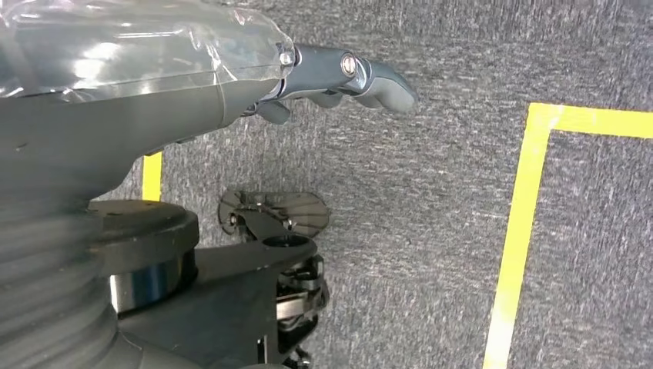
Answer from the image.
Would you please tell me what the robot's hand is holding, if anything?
Nothing, it appears empty

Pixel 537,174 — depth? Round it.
The depth at pixel 537,174 is 48 centimeters.

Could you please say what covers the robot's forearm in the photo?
Clear plastic wrapping

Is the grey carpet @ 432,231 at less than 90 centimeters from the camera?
yep

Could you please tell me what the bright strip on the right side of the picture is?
It is a strip of yellow tape forming a corner.

